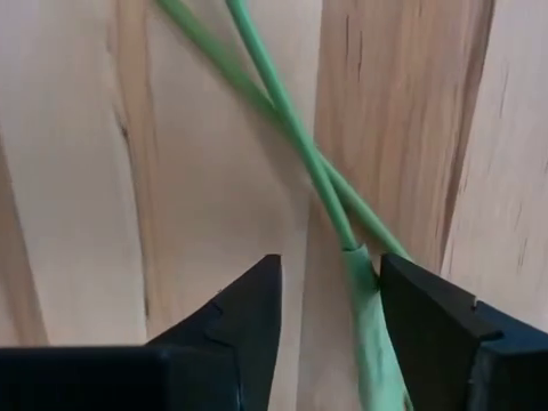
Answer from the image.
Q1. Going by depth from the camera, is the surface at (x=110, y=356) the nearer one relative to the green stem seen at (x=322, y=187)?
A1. Yes

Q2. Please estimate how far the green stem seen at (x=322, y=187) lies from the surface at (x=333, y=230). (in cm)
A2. About 1.6 cm, straight-line.

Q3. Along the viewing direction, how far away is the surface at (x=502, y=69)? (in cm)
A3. It's roughly 9.7 cm from the lens.

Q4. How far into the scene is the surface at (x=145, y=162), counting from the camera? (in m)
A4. Roughly 0.113 m.

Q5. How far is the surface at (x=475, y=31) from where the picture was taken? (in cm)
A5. Depth: 9.4 cm.

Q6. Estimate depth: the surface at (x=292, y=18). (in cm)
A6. I'd say 9.7 cm.

